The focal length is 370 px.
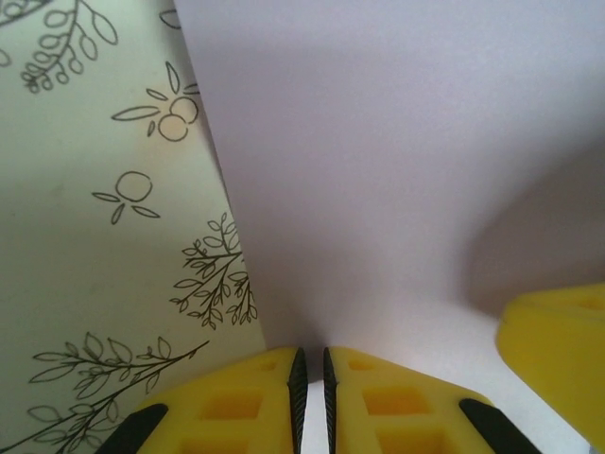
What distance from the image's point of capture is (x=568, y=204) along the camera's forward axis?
106 millimetres

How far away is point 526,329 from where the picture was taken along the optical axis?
0.256ft

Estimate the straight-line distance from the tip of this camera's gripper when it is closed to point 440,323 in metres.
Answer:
0.041

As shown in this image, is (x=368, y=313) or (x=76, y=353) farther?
(x=368, y=313)

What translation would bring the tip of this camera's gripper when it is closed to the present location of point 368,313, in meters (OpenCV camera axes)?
(0.015, -0.011, 0.005)

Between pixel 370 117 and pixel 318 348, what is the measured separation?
0.059 metres

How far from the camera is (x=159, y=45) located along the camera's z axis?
64 mm

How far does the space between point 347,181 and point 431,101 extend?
0.027m

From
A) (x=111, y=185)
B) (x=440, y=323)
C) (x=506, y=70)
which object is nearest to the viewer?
(x=111, y=185)

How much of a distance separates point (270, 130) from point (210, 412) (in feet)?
0.184

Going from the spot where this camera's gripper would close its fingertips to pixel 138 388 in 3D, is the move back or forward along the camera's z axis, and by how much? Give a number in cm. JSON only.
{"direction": "back", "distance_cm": 2.1}

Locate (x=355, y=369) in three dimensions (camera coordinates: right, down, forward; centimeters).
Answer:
(1.1, 3.0, 7.7)

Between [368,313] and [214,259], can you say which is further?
[368,313]

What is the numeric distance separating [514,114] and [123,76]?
8.9cm

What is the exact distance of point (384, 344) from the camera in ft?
0.340

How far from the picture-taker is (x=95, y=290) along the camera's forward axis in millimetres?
66

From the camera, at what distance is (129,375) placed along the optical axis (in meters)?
0.072

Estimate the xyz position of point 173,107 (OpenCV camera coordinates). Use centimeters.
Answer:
(-2.4, -2.2, 6.7)

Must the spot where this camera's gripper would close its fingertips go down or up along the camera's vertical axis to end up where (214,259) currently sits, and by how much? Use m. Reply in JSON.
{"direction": "up", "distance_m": 0.028}

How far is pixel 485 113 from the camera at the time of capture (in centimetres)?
9.0

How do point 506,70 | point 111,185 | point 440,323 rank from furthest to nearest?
point 440,323, point 506,70, point 111,185

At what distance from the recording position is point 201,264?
76 millimetres

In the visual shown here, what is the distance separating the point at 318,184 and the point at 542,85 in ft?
0.203

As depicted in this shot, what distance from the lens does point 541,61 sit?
0.088 m

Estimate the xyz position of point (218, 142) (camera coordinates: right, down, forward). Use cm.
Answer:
(-1.7, -1.7, 7.2)

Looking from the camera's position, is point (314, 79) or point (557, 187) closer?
point (314, 79)

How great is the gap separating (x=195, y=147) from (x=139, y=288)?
0.095 feet
